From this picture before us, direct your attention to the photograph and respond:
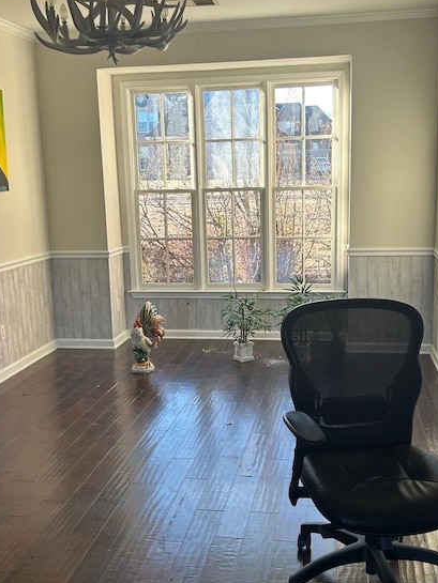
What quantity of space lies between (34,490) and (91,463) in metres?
0.36

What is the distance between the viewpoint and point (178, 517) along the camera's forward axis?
2876 mm

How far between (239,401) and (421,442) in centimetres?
127

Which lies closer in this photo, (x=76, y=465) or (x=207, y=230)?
(x=76, y=465)

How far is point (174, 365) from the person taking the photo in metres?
5.34

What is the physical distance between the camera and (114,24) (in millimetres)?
2710

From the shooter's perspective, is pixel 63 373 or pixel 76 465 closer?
pixel 76 465

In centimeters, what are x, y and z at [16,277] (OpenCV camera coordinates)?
(-162, -11, 527)

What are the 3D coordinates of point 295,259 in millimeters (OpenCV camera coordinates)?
(700, -294, 6026)

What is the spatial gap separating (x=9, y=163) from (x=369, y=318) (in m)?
3.72

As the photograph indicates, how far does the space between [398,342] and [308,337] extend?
1.12 ft

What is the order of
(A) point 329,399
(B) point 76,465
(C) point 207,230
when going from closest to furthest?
(A) point 329,399 < (B) point 76,465 < (C) point 207,230

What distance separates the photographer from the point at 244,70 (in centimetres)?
577

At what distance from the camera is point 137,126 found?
19.9ft

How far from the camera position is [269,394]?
4.53m

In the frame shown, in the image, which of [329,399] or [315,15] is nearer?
[329,399]

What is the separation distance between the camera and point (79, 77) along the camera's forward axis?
5.64 meters

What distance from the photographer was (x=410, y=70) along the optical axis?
5.23 metres

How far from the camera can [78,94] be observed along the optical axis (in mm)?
5656

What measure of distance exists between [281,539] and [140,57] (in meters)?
4.26

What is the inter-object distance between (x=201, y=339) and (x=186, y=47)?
2.56 metres

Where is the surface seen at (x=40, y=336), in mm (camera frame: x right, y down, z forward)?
(-1547, 391, 5687)

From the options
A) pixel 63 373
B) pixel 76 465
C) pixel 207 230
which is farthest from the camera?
pixel 207 230
